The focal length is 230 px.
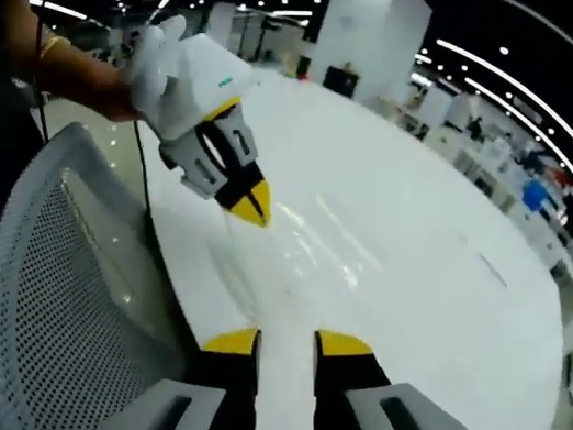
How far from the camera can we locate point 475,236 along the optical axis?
0.468 metres

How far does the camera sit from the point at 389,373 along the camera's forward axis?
7.58 inches

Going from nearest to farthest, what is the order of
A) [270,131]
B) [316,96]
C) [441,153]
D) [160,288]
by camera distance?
[160,288], [270,131], [316,96], [441,153]

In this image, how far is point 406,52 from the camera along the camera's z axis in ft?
6.854

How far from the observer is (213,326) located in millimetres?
199

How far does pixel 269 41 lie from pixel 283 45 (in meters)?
0.383

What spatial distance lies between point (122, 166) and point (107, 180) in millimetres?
155

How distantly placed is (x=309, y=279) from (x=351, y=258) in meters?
0.078

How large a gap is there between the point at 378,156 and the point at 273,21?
5.164m

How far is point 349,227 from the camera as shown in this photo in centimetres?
36.1

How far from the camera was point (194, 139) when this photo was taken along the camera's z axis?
0.171 meters

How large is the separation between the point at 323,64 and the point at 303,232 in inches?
116.78

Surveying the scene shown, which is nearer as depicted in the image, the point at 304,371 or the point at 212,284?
the point at 304,371

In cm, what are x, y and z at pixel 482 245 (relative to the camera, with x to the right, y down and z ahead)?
(51.7, 7.9, 44.6)

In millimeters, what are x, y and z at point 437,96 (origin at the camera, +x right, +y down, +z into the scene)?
(1544, -1216, 1774)

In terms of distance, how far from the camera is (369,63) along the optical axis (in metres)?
2.113

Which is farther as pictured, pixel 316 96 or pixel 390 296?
pixel 316 96

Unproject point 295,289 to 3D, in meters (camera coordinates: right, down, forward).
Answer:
(0.011, 0.085, 0.253)

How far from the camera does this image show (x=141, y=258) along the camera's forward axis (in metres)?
0.230

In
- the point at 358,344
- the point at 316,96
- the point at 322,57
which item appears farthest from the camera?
the point at 322,57

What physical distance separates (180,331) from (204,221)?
0.150 m

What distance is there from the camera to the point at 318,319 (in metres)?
0.232

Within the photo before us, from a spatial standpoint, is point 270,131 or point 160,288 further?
point 270,131
